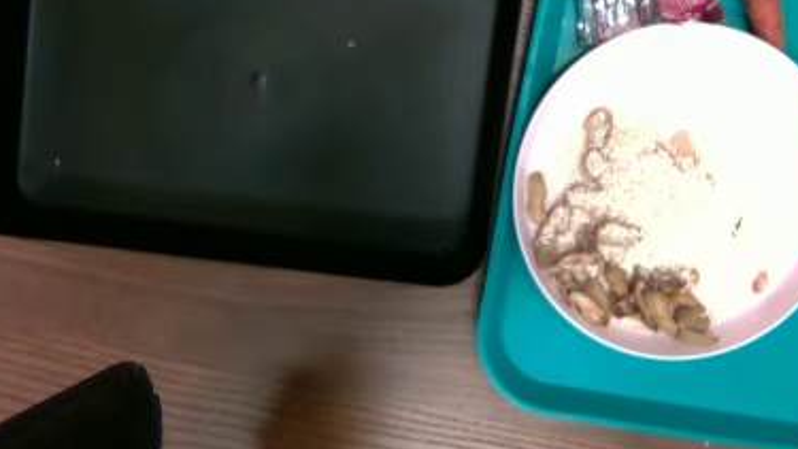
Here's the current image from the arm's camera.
> Compute the distance between the fingertips and the white plate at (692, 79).
1) 56.2 cm
2) 99.0 cm
3) 174.4 cm
4) 31.9 cm
4
